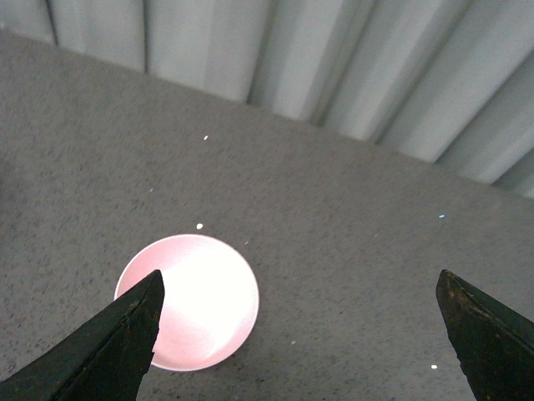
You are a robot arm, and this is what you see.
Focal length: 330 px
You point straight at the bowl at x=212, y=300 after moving 2.5 inches to the left and 7.1 inches down.
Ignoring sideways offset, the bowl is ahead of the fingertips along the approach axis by 6.5 inches.
